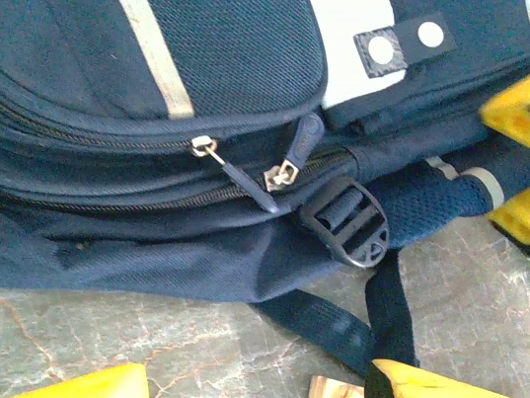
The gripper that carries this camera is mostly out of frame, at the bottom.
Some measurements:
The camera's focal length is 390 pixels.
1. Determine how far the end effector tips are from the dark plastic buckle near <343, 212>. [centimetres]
Approx. 9.7 cm.
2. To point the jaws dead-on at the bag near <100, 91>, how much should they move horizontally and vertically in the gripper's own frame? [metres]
Left by 0.048 m, up by 0.061 m.
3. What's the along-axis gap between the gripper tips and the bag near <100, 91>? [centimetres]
Approx. 5.7 cm.
